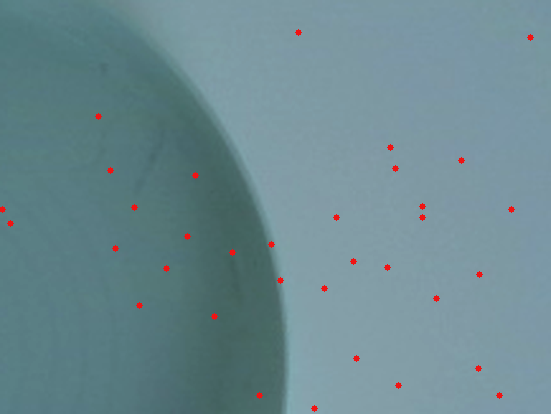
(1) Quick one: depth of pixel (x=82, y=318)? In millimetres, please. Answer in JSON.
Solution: {"value_mm": 267}
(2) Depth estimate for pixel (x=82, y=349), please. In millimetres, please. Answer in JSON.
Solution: {"value_mm": 267}
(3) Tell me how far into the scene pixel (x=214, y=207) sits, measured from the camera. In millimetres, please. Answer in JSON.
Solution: {"value_mm": 263}
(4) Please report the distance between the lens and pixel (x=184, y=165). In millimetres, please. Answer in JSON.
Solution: {"value_mm": 265}
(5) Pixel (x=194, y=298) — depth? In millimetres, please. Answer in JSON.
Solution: {"value_mm": 265}
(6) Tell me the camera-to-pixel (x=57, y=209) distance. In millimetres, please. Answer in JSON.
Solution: {"value_mm": 268}
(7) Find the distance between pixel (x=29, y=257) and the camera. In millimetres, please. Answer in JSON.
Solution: {"value_mm": 268}
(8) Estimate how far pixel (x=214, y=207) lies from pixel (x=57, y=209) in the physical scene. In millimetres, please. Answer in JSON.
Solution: {"value_mm": 38}
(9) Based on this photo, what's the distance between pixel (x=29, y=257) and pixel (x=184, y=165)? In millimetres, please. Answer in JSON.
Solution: {"value_mm": 43}
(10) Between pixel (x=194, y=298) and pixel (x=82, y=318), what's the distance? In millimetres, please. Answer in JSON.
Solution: {"value_mm": 27}
